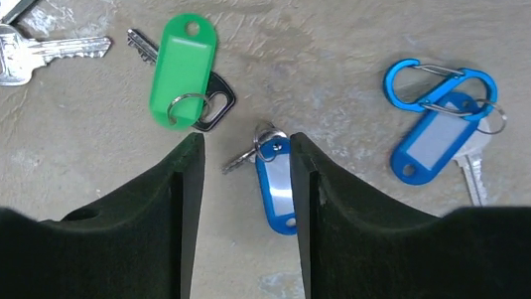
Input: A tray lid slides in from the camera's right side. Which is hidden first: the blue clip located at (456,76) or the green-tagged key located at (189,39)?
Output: the blue clip
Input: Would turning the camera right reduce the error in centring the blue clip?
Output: yes
